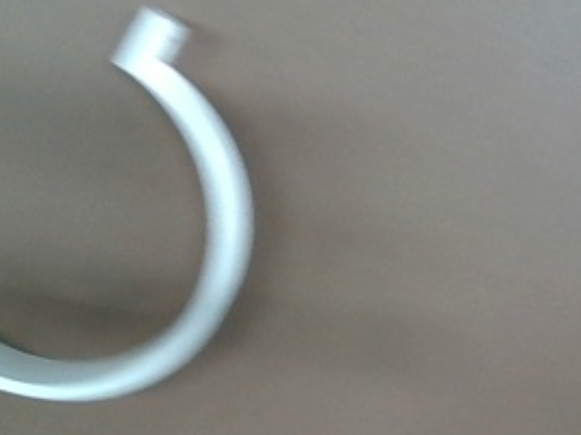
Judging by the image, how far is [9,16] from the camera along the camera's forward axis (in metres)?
0.36

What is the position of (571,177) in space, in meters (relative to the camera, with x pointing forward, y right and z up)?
(0.349, 0.120, 0.017)

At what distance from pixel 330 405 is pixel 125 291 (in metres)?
0.11

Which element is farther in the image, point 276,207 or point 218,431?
point 218,431

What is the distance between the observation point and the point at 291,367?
0.38 m

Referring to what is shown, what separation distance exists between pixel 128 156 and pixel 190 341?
84 millimetres

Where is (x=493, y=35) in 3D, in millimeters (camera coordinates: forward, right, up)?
(340, 84, 75)

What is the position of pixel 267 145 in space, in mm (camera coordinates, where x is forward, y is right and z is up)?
(360, -9, 30)

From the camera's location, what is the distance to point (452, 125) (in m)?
0.35

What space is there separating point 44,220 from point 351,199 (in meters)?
0.14

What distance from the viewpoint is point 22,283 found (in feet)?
1.26

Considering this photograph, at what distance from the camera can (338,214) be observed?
0.36m

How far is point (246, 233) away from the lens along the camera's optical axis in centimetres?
36.9

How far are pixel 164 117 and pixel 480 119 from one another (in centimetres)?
13.4

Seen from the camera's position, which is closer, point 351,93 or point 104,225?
point 351,93

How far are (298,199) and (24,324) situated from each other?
0.14 m

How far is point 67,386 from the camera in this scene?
0.38 meters

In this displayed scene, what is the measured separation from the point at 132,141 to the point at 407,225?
4.85 inches

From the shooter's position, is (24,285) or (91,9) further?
(24,285)

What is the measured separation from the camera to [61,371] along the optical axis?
0.38 meters

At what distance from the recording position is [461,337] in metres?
0.37
